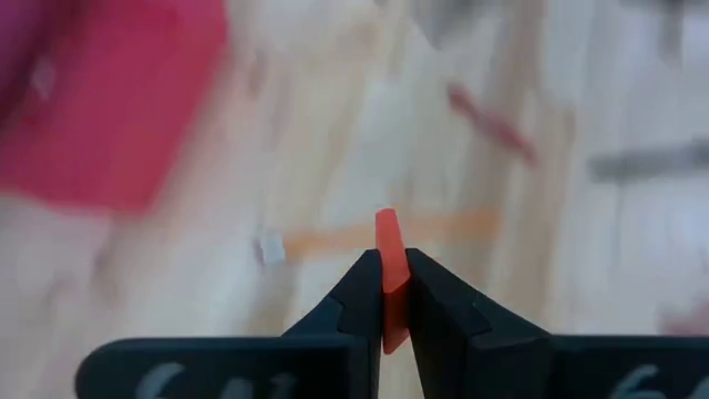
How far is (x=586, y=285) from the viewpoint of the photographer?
26.4 centimetres

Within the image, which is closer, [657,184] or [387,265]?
[387,265]

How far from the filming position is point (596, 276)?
26.7cm

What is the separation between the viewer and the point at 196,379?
3.6 centimetres

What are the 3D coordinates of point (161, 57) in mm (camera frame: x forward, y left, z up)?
(266, 147, 109)

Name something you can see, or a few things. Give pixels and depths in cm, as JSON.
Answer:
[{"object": "crayon", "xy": [386, 257], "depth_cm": 9.8}]

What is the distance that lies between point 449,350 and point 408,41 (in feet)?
0.911

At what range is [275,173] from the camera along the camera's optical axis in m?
0.257

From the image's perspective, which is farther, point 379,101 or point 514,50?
point 514,50

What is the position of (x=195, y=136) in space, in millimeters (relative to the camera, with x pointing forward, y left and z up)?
(257, 117, 47)

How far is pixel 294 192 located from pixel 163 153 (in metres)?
0.089

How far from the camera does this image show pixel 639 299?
10.48 inches

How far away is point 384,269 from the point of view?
0.311ft

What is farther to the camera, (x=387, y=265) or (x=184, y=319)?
(x=184, y=319)

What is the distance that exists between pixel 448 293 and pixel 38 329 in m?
0.267

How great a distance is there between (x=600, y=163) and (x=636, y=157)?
34 mm

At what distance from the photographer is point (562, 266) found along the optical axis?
0.871 feet

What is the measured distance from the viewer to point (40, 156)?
0.239m
